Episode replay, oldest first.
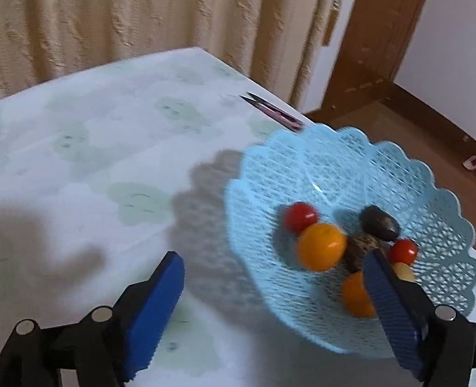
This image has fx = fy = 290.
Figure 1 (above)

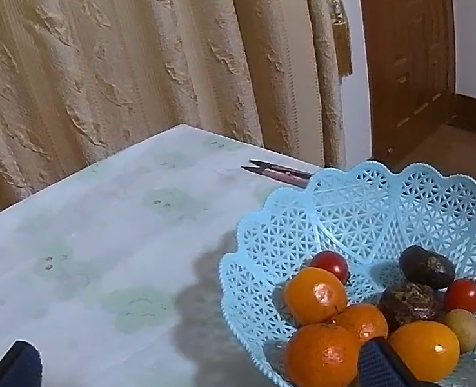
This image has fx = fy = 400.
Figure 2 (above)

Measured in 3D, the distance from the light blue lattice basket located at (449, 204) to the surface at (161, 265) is 245 millimetres.
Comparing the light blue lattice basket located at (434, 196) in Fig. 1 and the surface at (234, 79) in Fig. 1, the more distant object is the surface at (234, 79) in Fig. 1.
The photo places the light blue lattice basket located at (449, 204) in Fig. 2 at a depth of 280 millimetres.
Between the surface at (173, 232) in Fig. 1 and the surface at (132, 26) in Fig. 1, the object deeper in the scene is the surface at (132, 26) in Fig. 1.
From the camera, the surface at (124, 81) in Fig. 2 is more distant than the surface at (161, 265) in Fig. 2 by 451 millimetres.
